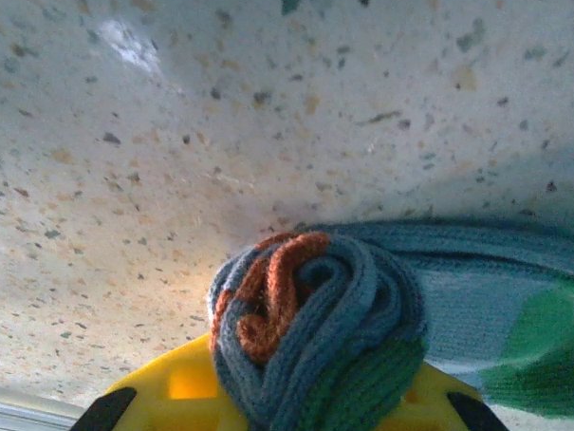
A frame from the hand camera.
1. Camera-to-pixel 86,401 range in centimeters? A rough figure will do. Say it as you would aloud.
seventeen centimetres
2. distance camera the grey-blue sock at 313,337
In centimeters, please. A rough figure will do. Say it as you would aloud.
seven centimetres
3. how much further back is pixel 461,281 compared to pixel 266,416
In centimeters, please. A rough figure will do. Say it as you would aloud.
two centimetres
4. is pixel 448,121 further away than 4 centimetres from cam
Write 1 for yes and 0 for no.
1
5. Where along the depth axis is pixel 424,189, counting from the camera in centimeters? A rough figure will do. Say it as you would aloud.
eight centimetres
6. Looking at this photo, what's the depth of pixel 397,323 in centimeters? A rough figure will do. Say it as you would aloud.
seven centimetres
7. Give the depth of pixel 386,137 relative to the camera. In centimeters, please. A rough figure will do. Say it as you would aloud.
seven centimetres
